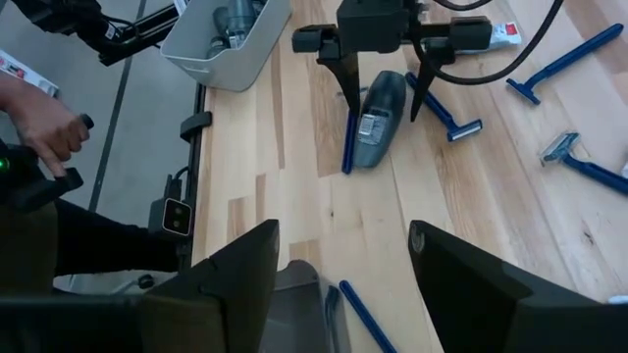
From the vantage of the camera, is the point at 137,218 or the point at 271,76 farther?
the point at 137,218

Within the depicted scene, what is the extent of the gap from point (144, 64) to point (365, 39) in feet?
8.691

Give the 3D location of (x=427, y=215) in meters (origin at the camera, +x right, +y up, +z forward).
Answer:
(0.115, -0.038, 0.326)

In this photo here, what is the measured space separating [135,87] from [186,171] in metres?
2.252

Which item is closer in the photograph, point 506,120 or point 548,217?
point 548,217

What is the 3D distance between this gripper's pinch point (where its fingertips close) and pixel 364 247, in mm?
239

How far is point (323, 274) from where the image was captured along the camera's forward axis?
344 millimetres

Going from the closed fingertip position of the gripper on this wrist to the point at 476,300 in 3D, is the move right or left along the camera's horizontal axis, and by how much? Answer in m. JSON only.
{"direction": "right", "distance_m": 0.025}

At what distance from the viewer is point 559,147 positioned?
0.291 meters

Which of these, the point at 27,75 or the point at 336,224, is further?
the point at 27,75

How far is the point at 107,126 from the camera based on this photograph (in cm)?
226.6

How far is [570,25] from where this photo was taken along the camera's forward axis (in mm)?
345

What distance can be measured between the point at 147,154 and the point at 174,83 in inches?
20.97

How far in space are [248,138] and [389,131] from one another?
20.9cm

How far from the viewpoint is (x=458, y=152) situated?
0.338 meters

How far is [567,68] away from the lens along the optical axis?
1.078 ft

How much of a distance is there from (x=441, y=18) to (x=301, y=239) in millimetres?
338

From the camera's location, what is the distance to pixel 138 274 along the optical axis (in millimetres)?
1526

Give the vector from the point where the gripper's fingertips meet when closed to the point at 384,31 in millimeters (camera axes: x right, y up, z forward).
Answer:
(44, 133, 139)

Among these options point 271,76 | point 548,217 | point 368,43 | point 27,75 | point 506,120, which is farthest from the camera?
point 27,75

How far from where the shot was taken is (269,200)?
0.408m

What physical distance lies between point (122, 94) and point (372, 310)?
264.9 centimetres

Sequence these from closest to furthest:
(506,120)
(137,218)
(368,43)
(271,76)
(368,43) < (506,120) < (271,76) < (137,218)

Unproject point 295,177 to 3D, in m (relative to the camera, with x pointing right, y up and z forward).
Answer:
(-0.024, 0.000, 0.405)

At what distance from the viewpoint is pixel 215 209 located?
43.5cm

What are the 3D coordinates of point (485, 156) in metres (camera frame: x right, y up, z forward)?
(0.176, 0.022, 0.326)

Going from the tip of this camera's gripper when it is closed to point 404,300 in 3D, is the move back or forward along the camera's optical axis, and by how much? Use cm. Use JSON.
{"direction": "forward", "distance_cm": 19.4}
